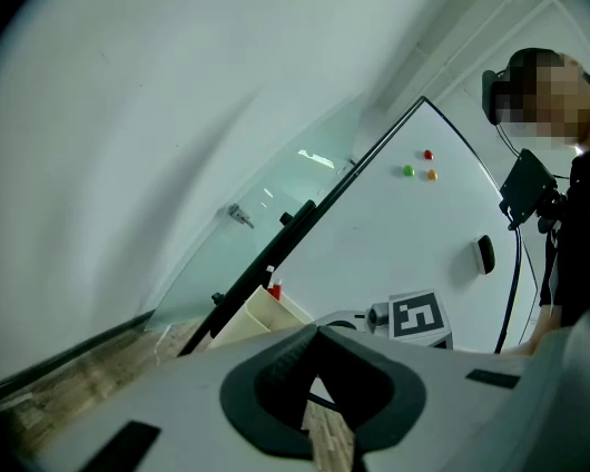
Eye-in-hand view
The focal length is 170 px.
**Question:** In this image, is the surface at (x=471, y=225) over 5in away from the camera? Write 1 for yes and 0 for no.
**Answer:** 1

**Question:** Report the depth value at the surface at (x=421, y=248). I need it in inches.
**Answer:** 12.2in

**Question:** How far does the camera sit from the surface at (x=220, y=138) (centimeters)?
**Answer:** 53.0cm

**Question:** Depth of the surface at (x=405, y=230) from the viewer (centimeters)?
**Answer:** 31.4cm

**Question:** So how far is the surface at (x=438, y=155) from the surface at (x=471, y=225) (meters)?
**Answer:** 0.215m

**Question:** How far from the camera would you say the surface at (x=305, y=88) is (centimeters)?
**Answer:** 63.7cm

